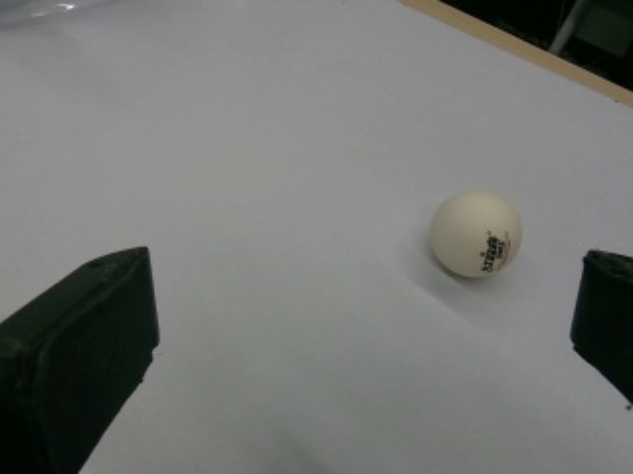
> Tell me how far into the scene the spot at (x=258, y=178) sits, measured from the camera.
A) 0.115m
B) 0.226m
B
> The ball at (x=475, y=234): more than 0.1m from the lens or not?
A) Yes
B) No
A
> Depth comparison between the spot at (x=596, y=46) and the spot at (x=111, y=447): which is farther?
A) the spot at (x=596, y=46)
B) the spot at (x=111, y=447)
A
